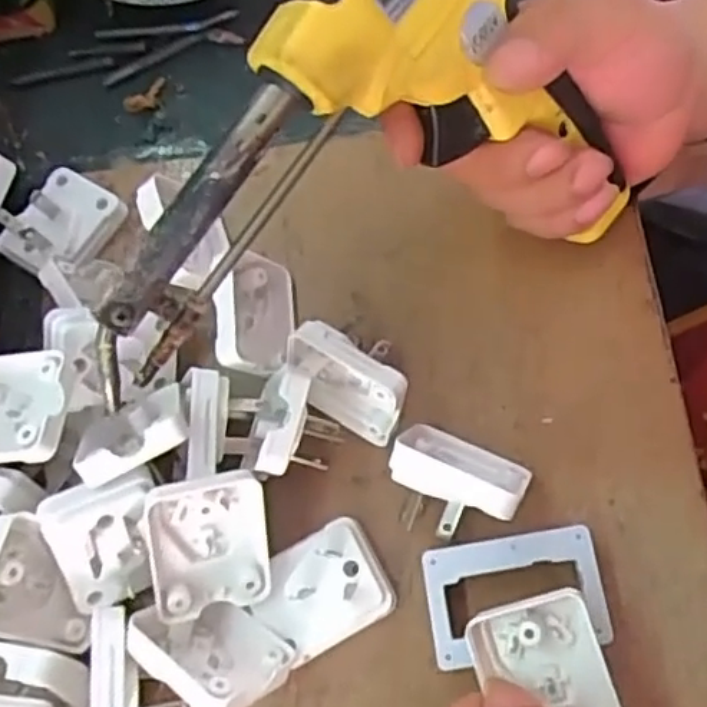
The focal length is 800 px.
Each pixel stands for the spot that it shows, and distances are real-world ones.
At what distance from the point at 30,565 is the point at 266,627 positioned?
8.5cm

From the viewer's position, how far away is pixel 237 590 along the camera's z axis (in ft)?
0.970

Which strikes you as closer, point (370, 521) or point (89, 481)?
point (89, 481)

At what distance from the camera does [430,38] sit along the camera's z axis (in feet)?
0.793

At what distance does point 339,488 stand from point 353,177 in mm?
132

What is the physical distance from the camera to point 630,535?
29.5cm

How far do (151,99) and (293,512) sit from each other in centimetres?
20.6

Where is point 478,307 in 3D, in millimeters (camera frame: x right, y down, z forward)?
(53, -20, 333)

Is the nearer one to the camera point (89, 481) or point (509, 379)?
point (89, 481)

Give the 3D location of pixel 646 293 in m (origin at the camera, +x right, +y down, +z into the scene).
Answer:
(0.121, -0.025, 0.321)

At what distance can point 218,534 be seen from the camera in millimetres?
295

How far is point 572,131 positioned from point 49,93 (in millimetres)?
258

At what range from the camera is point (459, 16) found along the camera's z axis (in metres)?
0.245

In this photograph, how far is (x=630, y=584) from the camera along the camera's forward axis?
0.291m

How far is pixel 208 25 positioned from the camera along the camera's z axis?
0.386 meters

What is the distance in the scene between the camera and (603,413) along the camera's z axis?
31.0 cm

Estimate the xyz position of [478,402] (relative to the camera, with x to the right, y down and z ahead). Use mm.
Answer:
(51, 19, 321)

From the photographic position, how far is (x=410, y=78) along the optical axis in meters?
0.245

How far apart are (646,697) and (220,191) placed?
0.223 meters

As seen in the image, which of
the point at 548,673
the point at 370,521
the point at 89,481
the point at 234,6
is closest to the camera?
the point at 548,673

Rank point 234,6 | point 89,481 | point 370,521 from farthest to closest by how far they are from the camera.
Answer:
point 234,6 → point 370,521 → point 89,481

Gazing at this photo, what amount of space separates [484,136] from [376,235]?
3.36 inches

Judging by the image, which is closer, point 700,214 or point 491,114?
point 491,114
